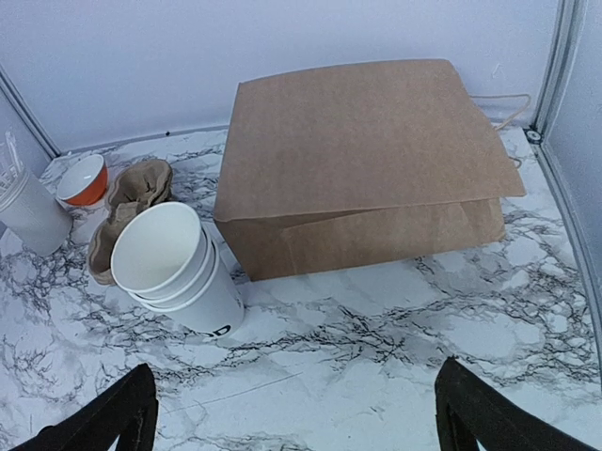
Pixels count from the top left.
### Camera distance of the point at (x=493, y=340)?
272 millimetres

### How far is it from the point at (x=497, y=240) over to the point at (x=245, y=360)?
316 millimetres

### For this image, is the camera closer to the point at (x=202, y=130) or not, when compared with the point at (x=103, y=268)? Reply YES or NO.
NO

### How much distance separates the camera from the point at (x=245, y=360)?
318 millimetres

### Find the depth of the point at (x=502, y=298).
296 millimetres

